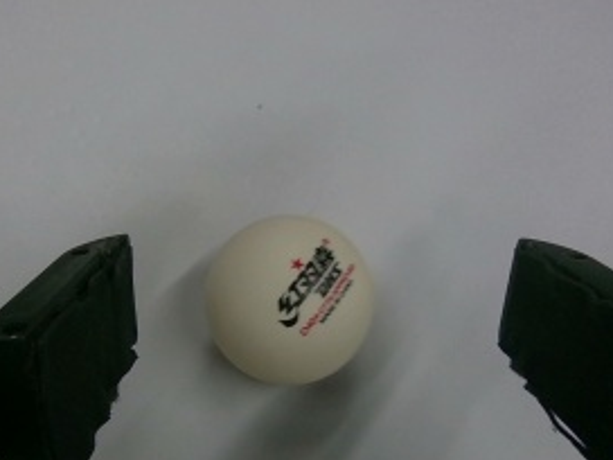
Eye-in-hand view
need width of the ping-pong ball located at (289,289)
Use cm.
Maybe 3.6 centimeters.
